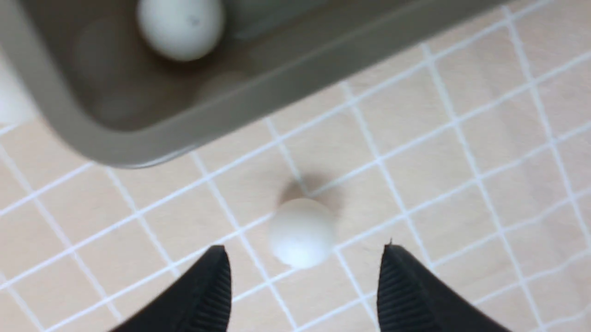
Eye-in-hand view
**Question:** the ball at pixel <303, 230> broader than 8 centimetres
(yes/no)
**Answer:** no

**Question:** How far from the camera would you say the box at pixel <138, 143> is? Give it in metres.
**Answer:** Looks like 0.152 metres.

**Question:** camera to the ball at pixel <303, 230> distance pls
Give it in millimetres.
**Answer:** Roughly 219 millimetres.

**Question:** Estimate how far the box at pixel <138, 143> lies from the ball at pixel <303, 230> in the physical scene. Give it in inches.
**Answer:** My estimate is 3.9 inches.

